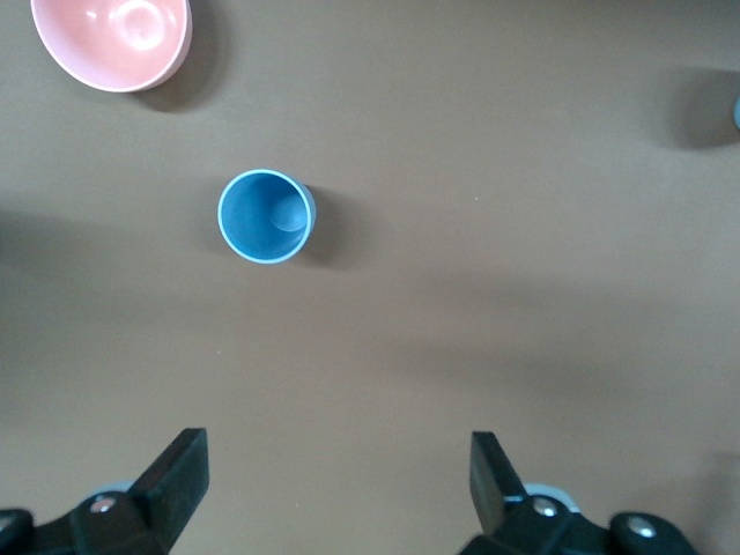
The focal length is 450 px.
**How far does the hand have to reach forward to get level with the cup near (266, 207)?
a: 51.3 centimetres b: 131.1 centimetres c: 32.1 centimetres d: 82.0 centimetres**
c: 32.1 centimetres

**In the camera's picture, would you move the gripper up or down to point at the cup near (266, 207)?
a: down b: up**
b: up

